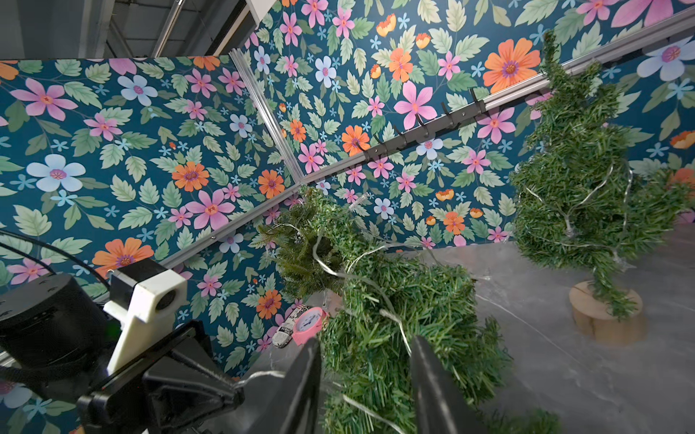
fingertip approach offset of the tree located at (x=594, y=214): 24.1 centimeters
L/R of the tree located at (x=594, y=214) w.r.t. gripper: right
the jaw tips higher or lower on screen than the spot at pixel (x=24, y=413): higher
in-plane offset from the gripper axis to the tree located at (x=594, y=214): right 32.5 centimeters, down 6.7 centimeters
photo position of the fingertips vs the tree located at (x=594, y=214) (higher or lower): lower
